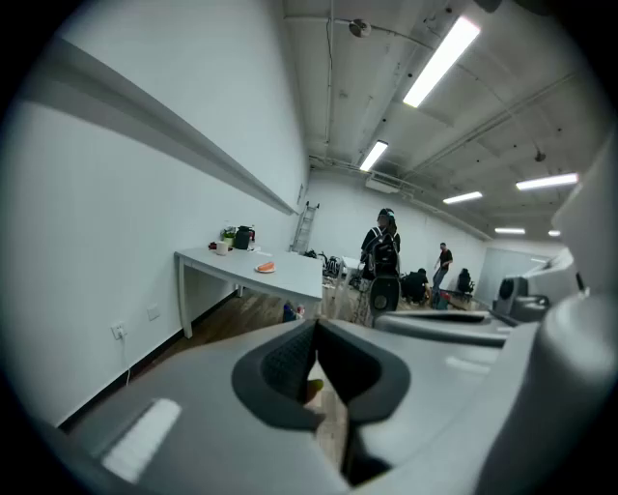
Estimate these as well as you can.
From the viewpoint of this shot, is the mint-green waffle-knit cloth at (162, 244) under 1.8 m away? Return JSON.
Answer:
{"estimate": null}
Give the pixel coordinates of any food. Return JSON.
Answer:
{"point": [265, 269]}
